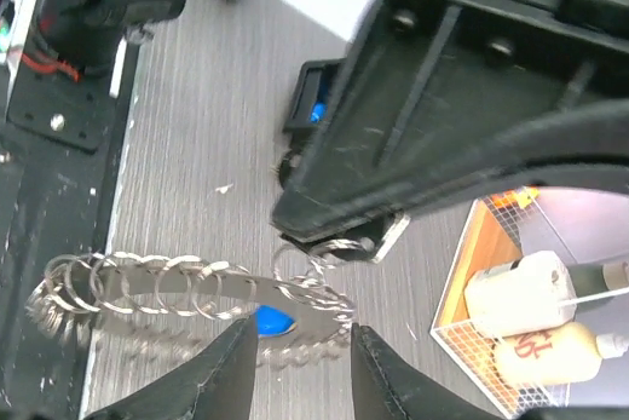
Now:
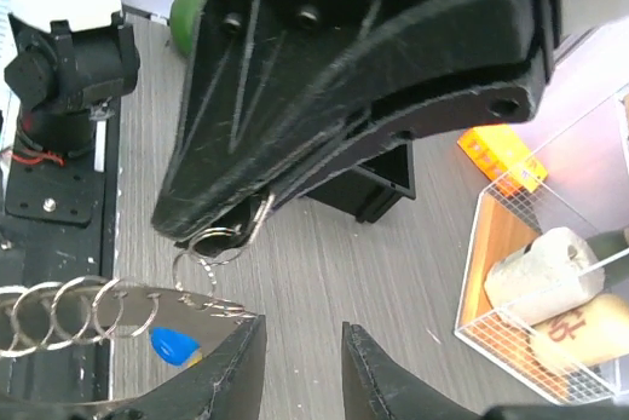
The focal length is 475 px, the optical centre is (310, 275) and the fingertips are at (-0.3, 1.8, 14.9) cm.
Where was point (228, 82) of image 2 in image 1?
[377, 82]
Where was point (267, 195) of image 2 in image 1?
[401, 215]
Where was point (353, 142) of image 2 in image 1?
[497, 184]
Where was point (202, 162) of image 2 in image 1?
[344, 167]
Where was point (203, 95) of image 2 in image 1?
[351, 89]
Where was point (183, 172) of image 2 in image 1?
[319, 170]
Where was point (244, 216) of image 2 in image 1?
[376, 232]
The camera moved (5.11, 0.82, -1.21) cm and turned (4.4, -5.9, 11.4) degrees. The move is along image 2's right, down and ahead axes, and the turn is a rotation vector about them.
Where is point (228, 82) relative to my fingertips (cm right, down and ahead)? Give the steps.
Match in image 1: (377, 82)
Lens distortion: small
Corrected for the turn = (377, 82) rotated by (-4.4, 5.9, -11.4) degrees = (389, 106)
Shift in x = 389 - 228 = 161 px
Pixels from centre = 389 - 310 = 79 px
Depth = (focal length * move right - pixels from centre * move ahead) / shift = (475 * 5.11 - 79 * (-1.21)) / 161 = (2427.25 - (-95.59)) / 161 = 2522.84 / 161 = 15.7 cm
Right of the camera = (x - centre x) * depth / focal length = (228 - 310) * 15.7 / 475 = -2.7 cm
Down from the camera = (y - centre y) * depth / focal length = (82 - 275) * 15.7 / 475 = -6.4 cm
From the fingertips = (right, down, depth) - fingertips = (-2.7, -6.4, 15.7) - (-0.3, 1.8, 14.9) = (-2.4, -8.2, 0.8) cm
Between the fingers? no
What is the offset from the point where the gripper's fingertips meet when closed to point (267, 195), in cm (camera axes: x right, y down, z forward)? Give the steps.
Match in image 1: (401, 215)
Lens distortion: small
Corrected for the turn = (401, 215) rotated by (-4.4, 5.9, -11.4) degrees = (441, 229)
Shift in x = 441 - 267 = 174 px
Pixels from centre = 441 - 310 = 131 px
Depth = (focal length * move right - pixels from centre * move ahead) / shift = (475 * 5.11 - 131 * (-1.21)) / 174 = (2427.25 - (-158.51)) / 174 = 2585.76 / 174 = 14.9 cm
Right of the camera = (x - centre x) * depth / focal length = (267 - 310) * 14.9 / 475 = -1.3 cm
Down from the camera = (y - centre y) * depth / focal length = (195 - 275) * 14.9 / 475 = -2.5 cm
From the fingertips = (right, down, depth) - fingertips = (-1.3, -2.5, 14.9) - (-0.3, 1.8, 14.9) = (-1.0, -4.3, 0.0) cm
Between the fingers? no
